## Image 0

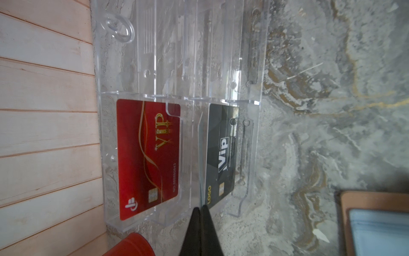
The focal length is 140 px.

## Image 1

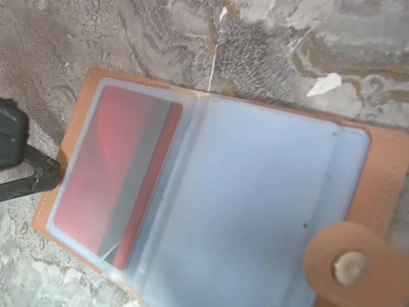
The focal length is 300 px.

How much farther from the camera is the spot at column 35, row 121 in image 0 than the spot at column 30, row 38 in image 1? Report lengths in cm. 3.3
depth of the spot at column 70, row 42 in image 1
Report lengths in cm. 20.3
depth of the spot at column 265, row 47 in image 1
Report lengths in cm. 15.9
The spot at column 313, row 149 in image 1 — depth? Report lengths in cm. 13.4
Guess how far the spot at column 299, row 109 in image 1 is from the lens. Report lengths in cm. 14.8
